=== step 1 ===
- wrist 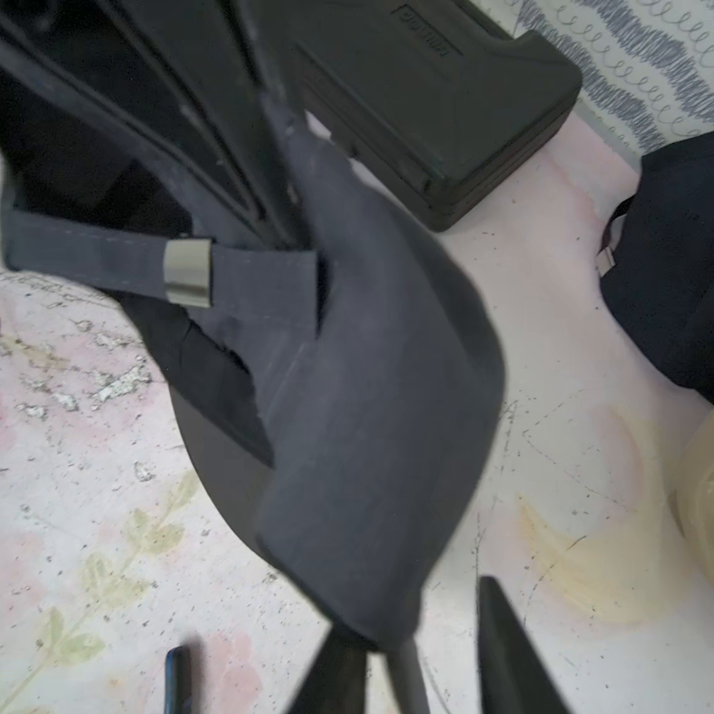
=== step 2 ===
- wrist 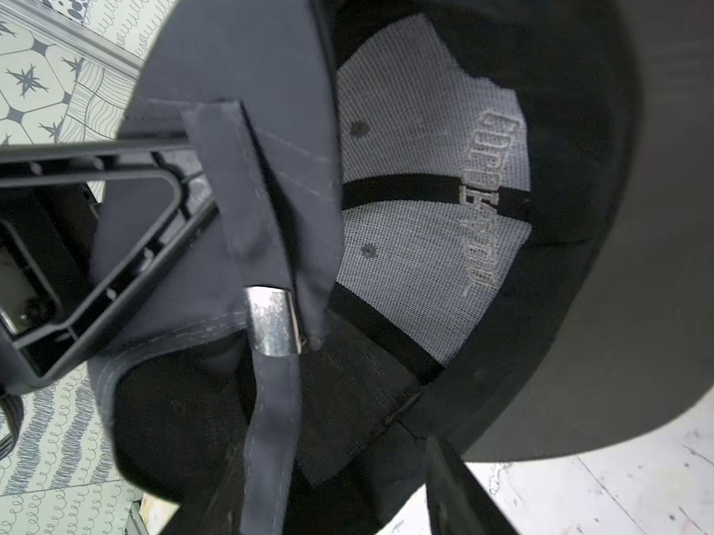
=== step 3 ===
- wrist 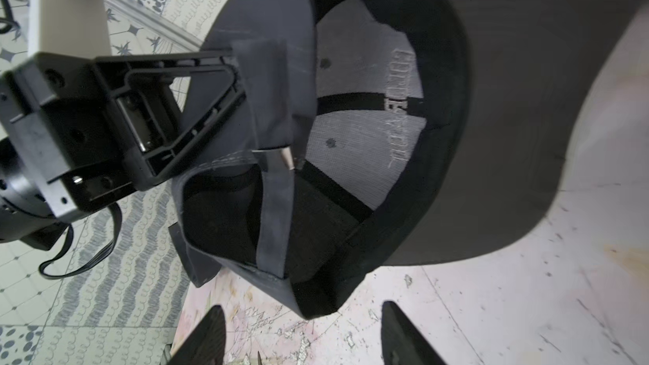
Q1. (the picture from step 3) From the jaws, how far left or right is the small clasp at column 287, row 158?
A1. Left 0.3 inches.

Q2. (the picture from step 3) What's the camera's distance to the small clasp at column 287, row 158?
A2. 5.1 inches.

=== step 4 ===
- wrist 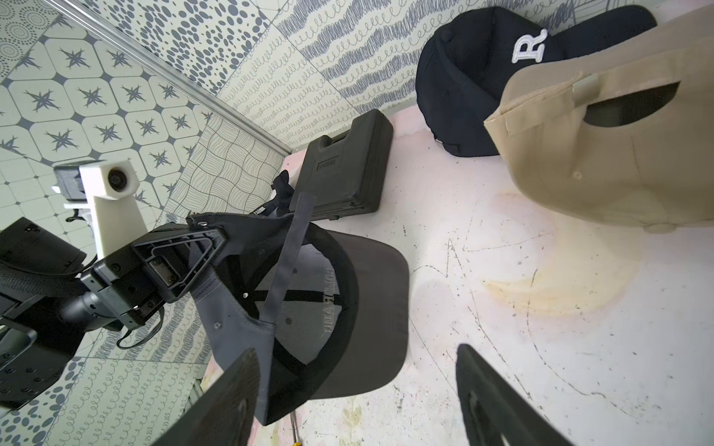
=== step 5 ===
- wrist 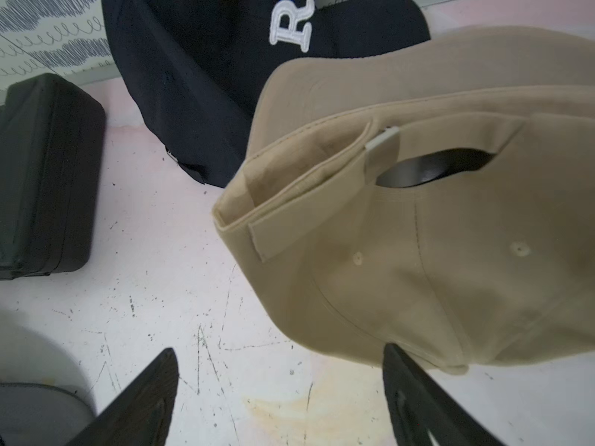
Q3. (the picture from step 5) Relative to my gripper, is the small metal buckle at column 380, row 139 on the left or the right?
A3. Right.

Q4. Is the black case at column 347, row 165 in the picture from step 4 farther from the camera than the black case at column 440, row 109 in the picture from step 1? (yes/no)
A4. Yes.

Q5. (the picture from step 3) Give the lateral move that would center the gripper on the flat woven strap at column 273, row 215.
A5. Left 0.6 inches.

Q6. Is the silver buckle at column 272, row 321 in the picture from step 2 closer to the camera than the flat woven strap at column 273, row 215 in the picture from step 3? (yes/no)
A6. Yes.

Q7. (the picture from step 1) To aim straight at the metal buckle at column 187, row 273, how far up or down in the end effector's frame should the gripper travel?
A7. Up 2.4 inches.

